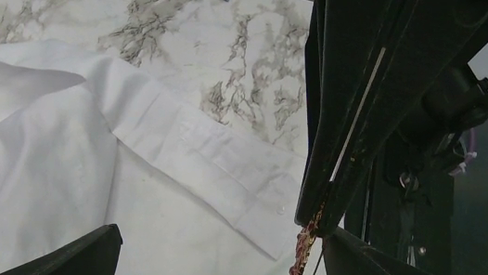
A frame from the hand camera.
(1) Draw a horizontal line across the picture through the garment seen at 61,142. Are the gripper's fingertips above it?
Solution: No.
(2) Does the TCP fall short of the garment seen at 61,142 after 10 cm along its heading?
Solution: Yes.
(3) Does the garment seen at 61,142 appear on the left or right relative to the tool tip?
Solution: My answer: left.
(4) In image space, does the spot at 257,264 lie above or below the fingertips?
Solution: In the 2D image, the spot at 257,264 is below the fingertips.
